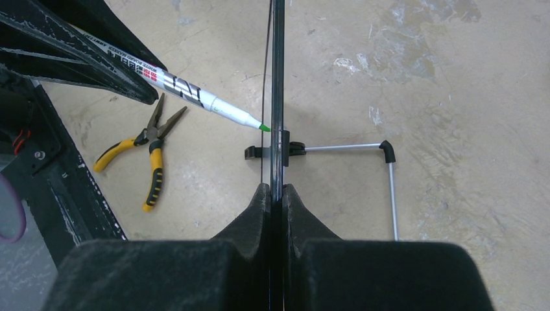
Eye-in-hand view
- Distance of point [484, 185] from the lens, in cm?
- 29.7 cm
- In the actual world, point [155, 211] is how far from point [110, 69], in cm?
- 27.5 cm
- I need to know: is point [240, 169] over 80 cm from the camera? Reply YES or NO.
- NO
